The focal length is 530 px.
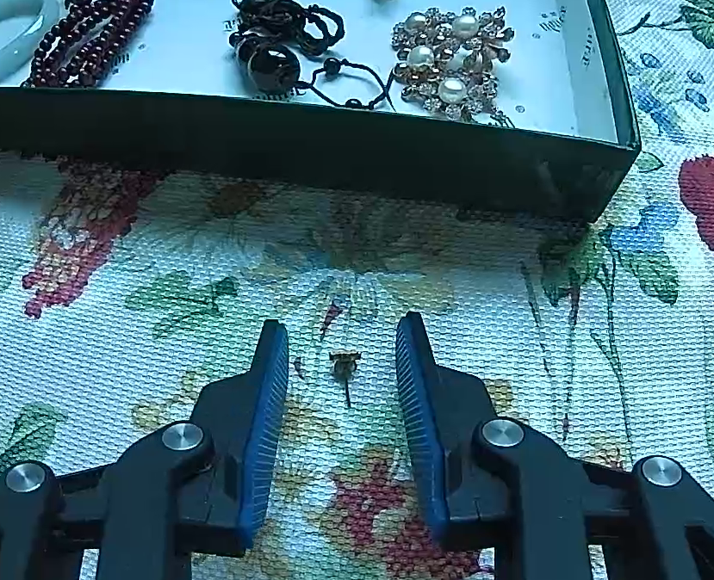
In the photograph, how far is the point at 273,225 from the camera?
14.9 cm

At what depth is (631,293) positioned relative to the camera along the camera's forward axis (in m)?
0.14

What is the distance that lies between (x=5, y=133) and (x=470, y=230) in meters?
0.17

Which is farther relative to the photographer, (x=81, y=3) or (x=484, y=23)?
(x=81, y=3)

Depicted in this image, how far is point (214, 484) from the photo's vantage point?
7.3 cm

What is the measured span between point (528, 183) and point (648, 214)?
4.9 cm

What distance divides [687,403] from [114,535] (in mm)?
135

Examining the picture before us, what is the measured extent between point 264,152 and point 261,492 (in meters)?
0.09

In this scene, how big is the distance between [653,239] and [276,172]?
117mm

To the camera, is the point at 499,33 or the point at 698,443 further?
the point at 499,33

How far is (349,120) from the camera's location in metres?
0.12

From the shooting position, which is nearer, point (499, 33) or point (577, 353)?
point (577, 353)

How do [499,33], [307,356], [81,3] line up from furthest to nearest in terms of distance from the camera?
1. [81,3]
2. [499,33]
3. [307,356]

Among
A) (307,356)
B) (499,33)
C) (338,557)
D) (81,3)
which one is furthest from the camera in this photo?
(81,3)

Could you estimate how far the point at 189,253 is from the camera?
14.6cm

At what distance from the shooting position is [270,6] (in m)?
0.18

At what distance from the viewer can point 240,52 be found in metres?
0.17

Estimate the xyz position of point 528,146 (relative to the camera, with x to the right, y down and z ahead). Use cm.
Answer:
(4.1, -3.3, 11.9)

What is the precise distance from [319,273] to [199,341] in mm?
37

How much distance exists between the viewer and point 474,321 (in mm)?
135

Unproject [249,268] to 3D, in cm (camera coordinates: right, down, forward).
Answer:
(-3.0, -0.6, 14.3)

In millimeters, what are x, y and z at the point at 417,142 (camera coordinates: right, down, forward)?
(15, -36, 125)

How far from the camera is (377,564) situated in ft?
0.36
